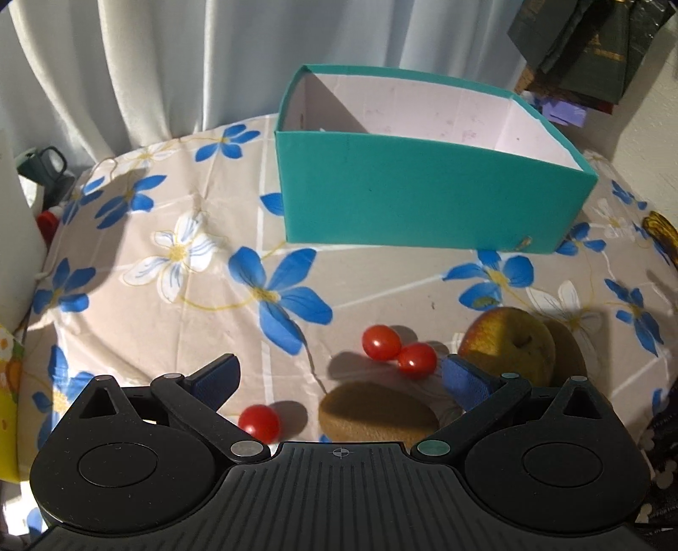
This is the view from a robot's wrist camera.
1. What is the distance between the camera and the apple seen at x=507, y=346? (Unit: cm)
Approx. 16.6 cm.
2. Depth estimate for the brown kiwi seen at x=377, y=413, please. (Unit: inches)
Approx. 6.4 in.
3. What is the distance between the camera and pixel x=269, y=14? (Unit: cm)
Approx. 32.3 cm.
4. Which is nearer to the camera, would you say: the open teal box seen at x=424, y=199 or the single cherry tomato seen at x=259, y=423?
The single cherry tomato.
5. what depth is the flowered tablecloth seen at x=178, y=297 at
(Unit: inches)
Approx. 9.6 in.
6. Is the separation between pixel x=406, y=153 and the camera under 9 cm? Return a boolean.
False
